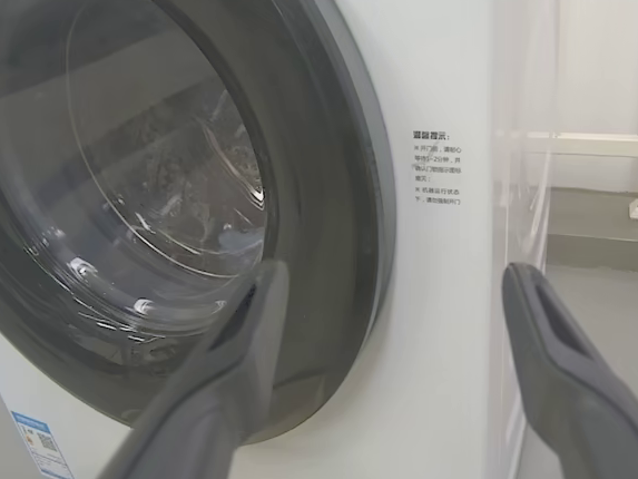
<question>How far does the spot at pixel x=137, y=396 lie from the point of view of this shot?</question>
<answer>51.5 cm</answer>
<question>what depth is the spot at pixel x=441, y=84 at</question>
<answer>30.4 cm</answer>
<question>Which is the closer of the two, the spot at pixel x=487, y=143 or the spot at pixel x=589, y=195?</question>
<answer>The spot at pixel x=487, y=143</answer>
<question>Estimate the distance that separates the spot at pixel x=487, y=143 and the spot at pixel x=424, y=31.</question>
<answer>7.2 cm</answer>
<question>How far apart are the spot at pixel x=589, y=195 and the spot at pixel x=371, y=403 in real space, point to point?</question>
<answer>105.8 cm</answer>
<question>Can you estimate how far the spot at pixel x=616, y=289 is from the spot at pixel x=137, y=396?</question>
<answer>92.3 cm</answer>
